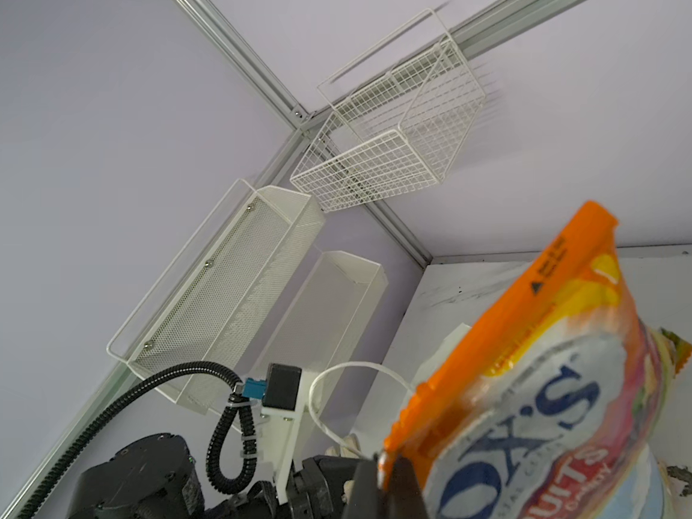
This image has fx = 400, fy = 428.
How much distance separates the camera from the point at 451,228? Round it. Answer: approx. 33 inches
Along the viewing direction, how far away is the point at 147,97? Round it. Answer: approx. 26 inches
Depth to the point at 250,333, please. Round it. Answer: approx. 24 inches
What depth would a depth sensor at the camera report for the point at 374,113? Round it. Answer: approx. 25 inches
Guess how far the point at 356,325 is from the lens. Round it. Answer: approx. 27 inches
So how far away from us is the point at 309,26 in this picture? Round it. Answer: approx. 24 inches
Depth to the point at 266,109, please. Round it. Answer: approx. 30 inches
